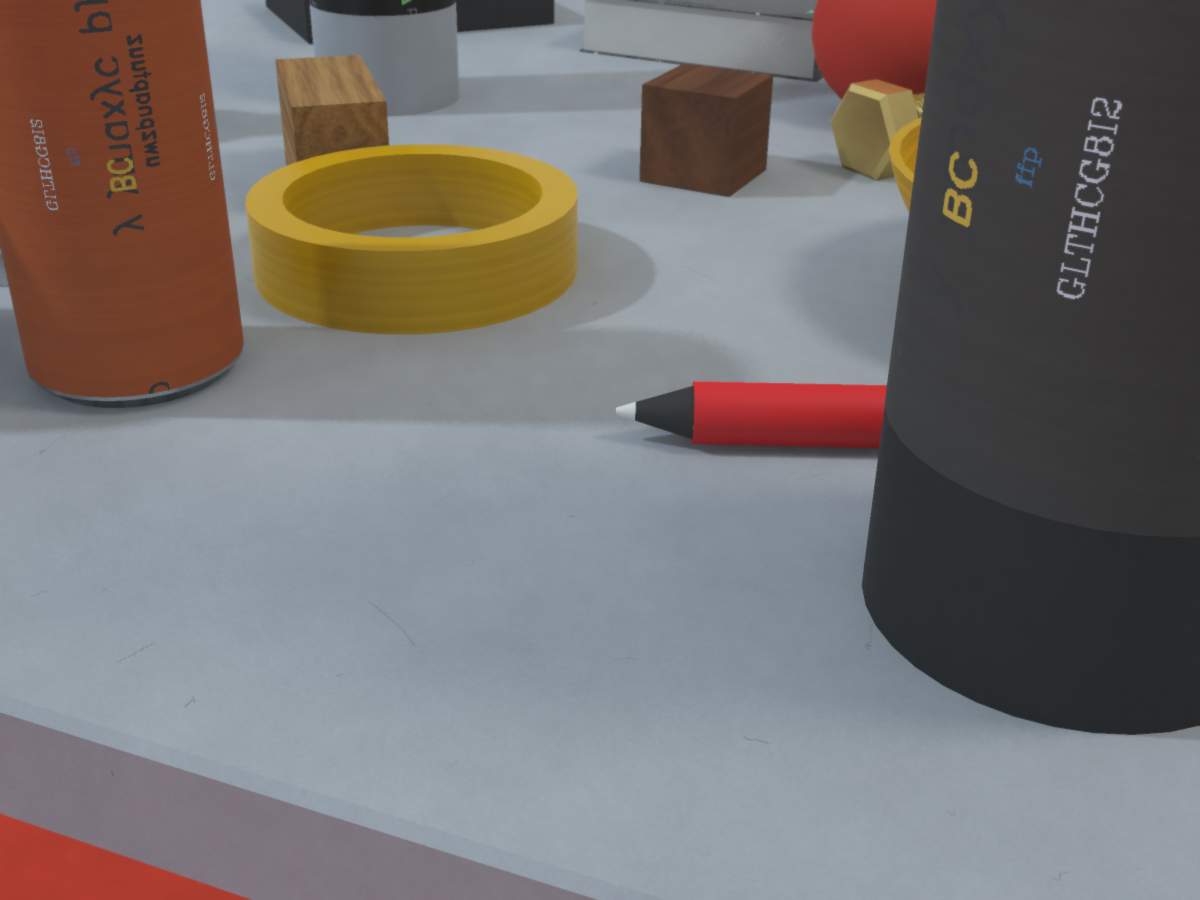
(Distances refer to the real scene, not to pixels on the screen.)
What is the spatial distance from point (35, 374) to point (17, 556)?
71 millimetres

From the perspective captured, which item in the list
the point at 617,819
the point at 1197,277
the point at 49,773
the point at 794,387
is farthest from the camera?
the point at 794,387

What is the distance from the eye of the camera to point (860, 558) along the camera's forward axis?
27.7 centimetres

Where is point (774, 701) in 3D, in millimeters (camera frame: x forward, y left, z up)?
(237, -30, -44)

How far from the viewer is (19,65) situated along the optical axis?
28.6cm

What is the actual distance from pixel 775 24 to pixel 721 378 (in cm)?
32.1

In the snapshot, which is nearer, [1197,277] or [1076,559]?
[1197,277]

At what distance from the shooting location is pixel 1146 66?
0.180m

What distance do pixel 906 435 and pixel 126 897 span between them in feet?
3.739

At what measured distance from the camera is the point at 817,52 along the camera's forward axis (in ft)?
1.802

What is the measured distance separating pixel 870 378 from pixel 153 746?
202 mm

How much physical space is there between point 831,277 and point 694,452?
0.119 m

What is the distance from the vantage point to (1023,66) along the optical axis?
19.2 centimetres

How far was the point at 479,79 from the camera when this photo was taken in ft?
2.006

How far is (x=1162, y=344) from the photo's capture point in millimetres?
196

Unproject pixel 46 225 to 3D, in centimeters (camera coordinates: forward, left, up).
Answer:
(30.3, 12.4, 5.0)

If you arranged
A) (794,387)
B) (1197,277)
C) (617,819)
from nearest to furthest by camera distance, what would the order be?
1. (1197,277)
2. (617,819)
3. (794,387)

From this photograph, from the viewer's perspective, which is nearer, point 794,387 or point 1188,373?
point 1188,373

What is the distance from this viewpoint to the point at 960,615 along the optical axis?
233 millimetres

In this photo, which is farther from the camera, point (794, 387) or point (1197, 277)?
point (794, 387)

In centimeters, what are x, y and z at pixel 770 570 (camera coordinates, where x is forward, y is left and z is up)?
(27.2, -3.4, -2.4)

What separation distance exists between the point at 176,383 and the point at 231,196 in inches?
6.24

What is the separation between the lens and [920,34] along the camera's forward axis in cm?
51.5
